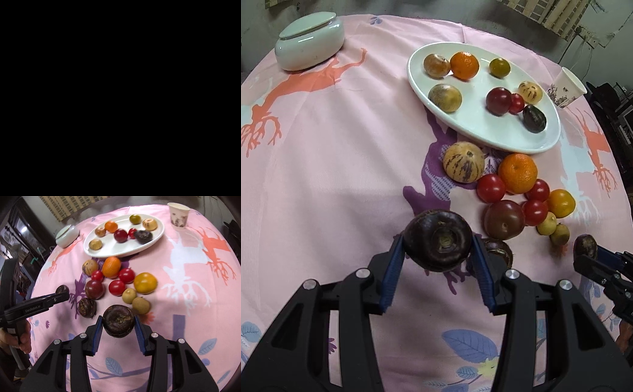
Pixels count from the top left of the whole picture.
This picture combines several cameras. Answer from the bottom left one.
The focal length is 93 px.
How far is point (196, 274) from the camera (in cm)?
13.7
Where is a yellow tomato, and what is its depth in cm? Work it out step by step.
Pixel: (145, 282)
Endpoints: (134, 288), (156, 277)
Apparent span = √((156 - 134)² + (288 - 277)²) = 25 px
Real span ≈ 3.9 cm
Distance = focal length × real span / apparent span = 93 × 3.9 / 25 = 14.5 cm
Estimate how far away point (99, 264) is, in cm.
23.4
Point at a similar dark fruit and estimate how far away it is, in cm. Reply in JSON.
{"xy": [118, 322], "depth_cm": 10.8}
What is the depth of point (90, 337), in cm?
7.6
